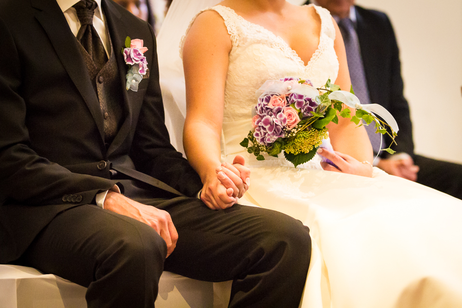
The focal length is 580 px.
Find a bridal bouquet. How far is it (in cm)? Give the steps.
Pixel: (305, 118)
Opposite edges: (252, 124), (386, 110)
Apparent size = √((386 − 252)² + (124 − 110)²) = 135 px
Actual size ≈ 29.3 cm
Depth = focal length × actual size / apparent size = 580 × 29.3 / 135 = 125.9 cm
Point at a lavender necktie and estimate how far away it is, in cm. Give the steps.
Pixel: (357, 74)
Opposite edges: (344, 18), (377, 152)
Apparent size = √((377 − 344)² + (152 − 18)²) = 138 px
Actual size ≈ 47.1 cm
Depth = focal length × actual size / apparent size = 580 × 47.1 / 138 = 198.0 cm
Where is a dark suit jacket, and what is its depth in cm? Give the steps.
Pixel: (384, 72)
Opposite edges: (367, 9), (406, 152)
Apparent size = √((406 − 367)² + (152 − 9)²) = 148 px
Actual size ≈ 51.2 cm
Depth = focal length × actual size / apparent size = 580 × 51.2 / 148 = 200.6 cm
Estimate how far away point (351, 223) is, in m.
1.10
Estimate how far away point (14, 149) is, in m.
1.06
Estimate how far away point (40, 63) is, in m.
1.11
